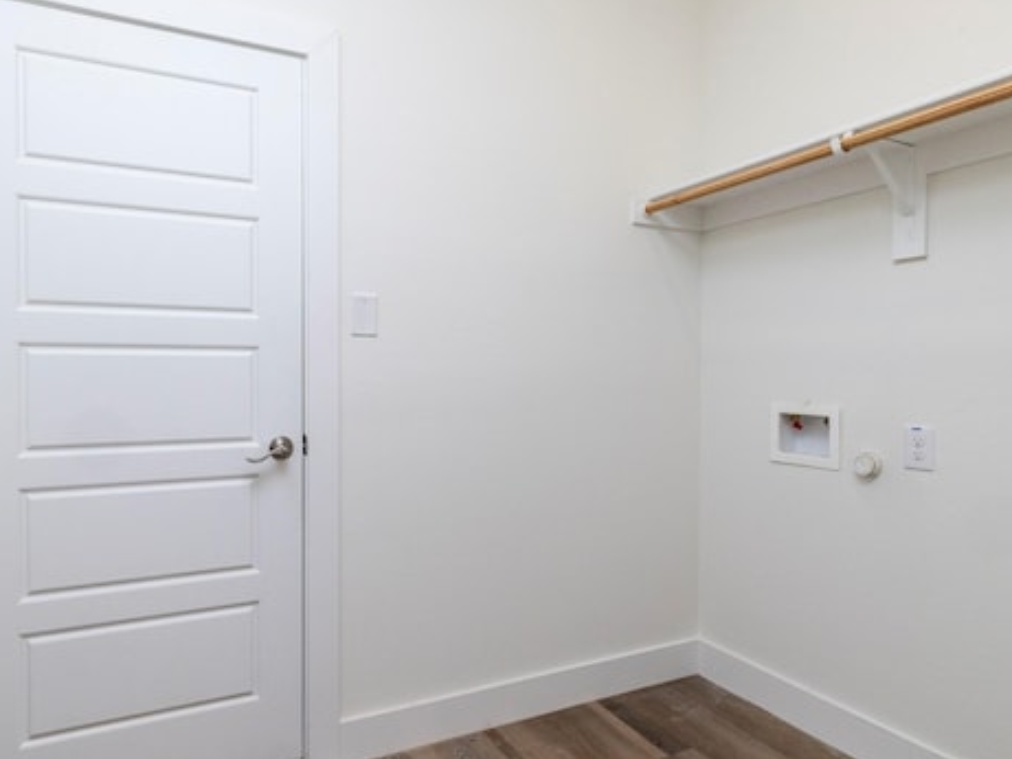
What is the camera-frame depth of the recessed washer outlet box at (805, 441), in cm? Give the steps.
Edges: (771, 437), (840, 437)
Physical size parallel to the image plane ~ 22.6 cm
Apparent size = 840 - 771 = 69 px
Focal length ~ 650 px
Depth = focal length * physical size / apparent size = 650 * 22.6 / 69 = 212.9 cm
